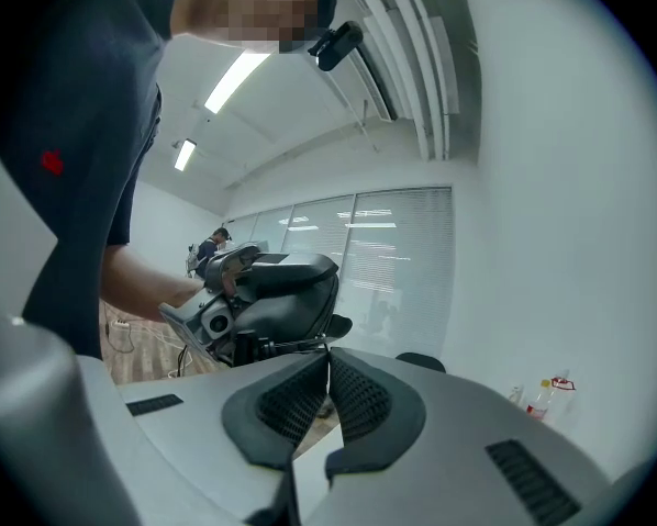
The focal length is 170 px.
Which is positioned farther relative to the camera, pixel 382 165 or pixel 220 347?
pixel 382 165

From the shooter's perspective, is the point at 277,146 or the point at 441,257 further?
the point at 277,146

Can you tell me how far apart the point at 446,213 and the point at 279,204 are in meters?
2.54

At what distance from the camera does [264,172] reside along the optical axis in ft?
11.49

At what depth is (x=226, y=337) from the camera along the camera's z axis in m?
0.14

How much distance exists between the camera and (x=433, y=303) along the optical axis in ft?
4.13

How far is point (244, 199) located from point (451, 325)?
15.102 ft

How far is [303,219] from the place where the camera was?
2423 millimetres

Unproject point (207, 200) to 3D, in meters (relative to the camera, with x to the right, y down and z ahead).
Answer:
(-3.180, -1.654, 3.659)

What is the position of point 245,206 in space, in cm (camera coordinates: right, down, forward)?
(-195.9, -133.0, 359.6)

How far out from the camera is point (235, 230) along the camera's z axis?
3.66 metres

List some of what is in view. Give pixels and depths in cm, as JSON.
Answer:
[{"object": "case", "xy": [282, 282], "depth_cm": 13.1}]

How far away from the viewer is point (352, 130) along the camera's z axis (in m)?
2.16

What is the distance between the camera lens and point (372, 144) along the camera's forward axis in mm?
1889

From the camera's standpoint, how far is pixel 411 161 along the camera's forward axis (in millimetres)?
1660

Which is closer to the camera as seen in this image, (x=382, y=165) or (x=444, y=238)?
(x=444, y=238)

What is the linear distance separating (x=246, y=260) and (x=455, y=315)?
1528mm

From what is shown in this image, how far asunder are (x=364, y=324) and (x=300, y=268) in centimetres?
160.3
